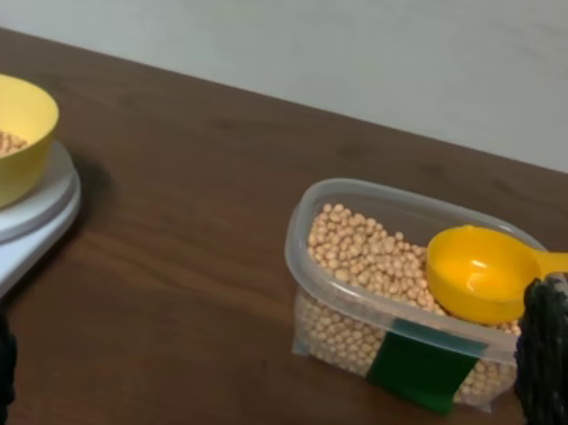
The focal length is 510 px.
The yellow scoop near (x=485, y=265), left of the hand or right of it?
right

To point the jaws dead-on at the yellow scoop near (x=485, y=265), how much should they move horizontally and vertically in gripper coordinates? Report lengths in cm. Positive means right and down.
14.1, 11.7

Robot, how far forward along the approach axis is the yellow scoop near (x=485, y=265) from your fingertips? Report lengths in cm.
18.9

